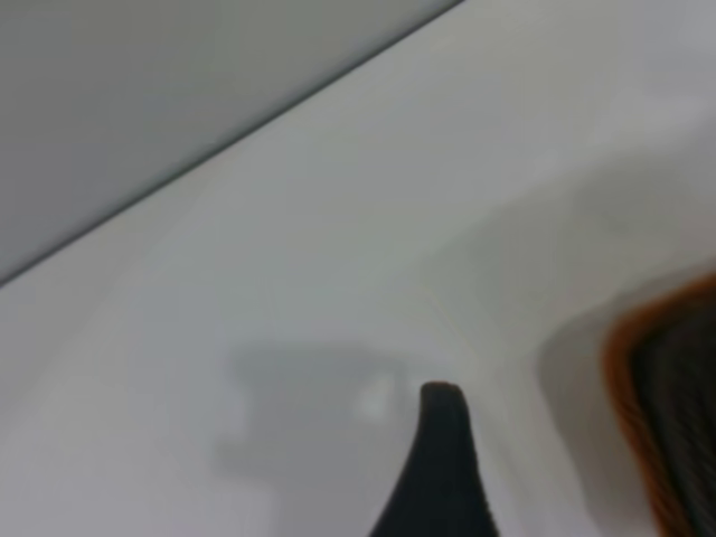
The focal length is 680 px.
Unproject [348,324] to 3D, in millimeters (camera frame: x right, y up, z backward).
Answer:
(-13, -35, -499)

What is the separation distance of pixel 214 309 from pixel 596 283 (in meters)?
0.280

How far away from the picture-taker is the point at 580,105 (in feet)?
1.721

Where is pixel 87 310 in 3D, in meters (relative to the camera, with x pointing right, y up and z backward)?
(-0.200, -0.024, -0.498)

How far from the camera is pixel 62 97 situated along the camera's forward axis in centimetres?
41.2

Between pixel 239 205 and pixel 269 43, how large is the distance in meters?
0.117

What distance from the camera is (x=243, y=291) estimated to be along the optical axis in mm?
501

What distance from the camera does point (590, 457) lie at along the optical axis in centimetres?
48.6

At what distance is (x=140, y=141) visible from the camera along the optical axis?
1.595 feet

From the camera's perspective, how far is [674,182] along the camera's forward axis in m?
0.514

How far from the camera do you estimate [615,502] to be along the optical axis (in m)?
0.481

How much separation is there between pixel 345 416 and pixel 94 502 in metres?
0.182

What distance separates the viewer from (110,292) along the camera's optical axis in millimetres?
500

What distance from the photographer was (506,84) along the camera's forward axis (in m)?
0.528

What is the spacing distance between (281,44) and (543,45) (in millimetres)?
204

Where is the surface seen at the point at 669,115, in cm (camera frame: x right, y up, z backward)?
(22.9, 12.2, -52.3)

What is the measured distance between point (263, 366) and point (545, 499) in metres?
0.219

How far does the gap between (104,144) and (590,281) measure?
1.167 feet
